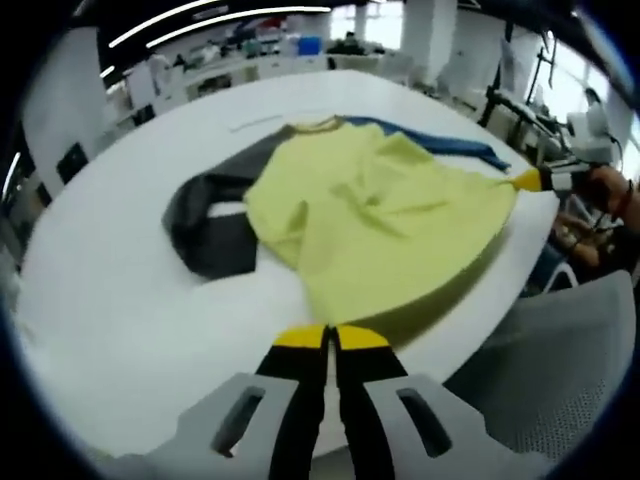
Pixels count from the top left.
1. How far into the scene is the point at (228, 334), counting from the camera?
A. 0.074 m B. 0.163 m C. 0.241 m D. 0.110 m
B. 0.163 m
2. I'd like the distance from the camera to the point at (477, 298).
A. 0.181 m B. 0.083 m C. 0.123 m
A. 0.181 m
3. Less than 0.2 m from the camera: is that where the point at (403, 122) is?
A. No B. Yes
A. No
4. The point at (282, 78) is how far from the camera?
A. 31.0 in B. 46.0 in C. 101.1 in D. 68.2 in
A. 31.0 in
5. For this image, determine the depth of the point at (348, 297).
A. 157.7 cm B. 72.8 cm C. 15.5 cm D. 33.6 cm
C. 15.5 cm
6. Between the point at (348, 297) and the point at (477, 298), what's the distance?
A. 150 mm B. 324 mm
A. 150 mm
